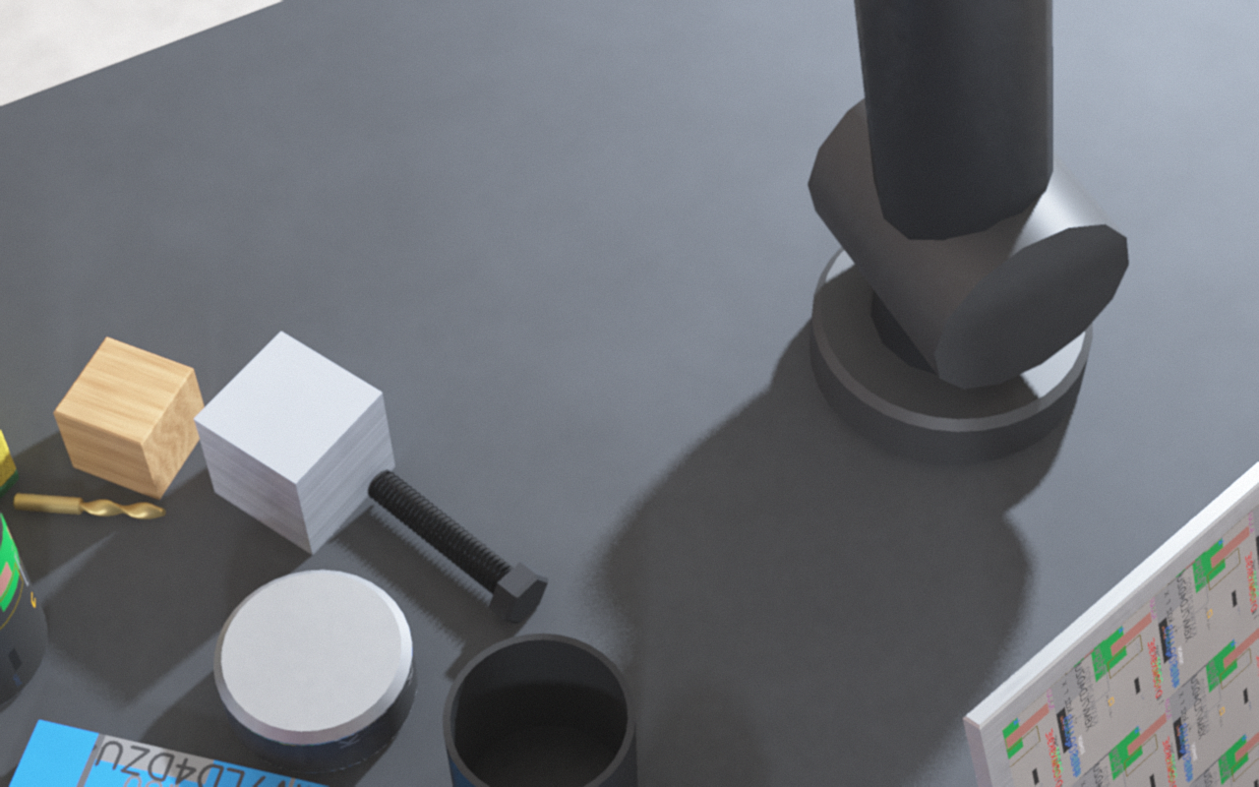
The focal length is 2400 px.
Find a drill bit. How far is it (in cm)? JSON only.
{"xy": [80, 506], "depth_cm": 110.3}
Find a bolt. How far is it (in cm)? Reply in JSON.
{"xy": [462, 548], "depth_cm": 107.2}
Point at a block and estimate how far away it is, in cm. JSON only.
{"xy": [131, 417], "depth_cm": 108.4}
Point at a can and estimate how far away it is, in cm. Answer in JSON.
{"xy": [316, 671], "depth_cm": 101.9}
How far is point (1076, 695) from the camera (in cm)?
83.1
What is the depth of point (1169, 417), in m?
1.129
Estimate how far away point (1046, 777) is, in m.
0.839
